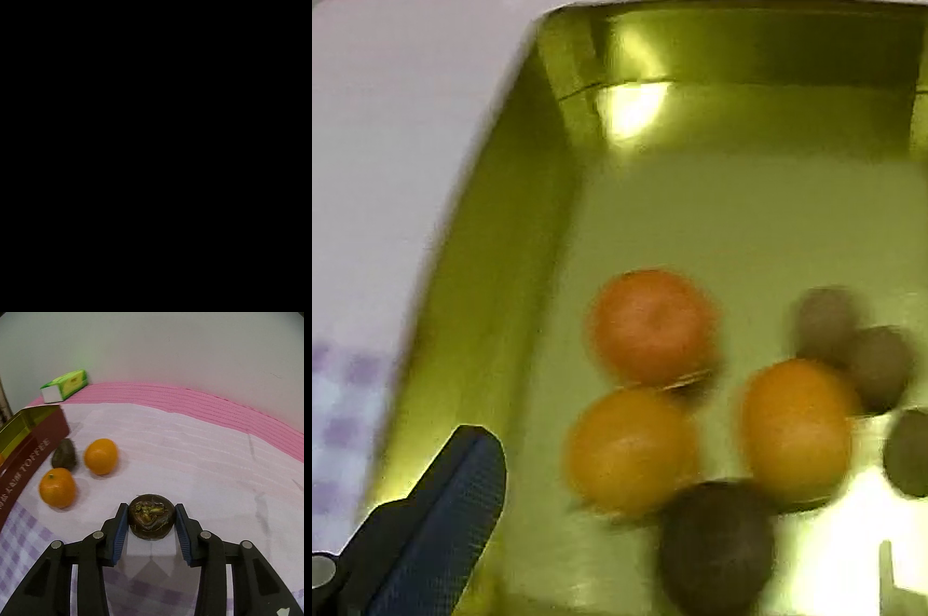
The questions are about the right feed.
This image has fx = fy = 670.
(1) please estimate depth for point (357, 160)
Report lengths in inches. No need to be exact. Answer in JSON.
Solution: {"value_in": 12}
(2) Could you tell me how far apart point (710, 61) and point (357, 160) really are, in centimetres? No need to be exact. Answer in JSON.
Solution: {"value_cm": 18}
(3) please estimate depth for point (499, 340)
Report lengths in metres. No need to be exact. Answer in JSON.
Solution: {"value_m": 0.24}
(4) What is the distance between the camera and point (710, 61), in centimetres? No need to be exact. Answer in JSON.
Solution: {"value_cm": 26}
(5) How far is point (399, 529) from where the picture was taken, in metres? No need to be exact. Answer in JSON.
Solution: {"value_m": 0.09}
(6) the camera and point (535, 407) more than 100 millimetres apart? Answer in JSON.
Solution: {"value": true}
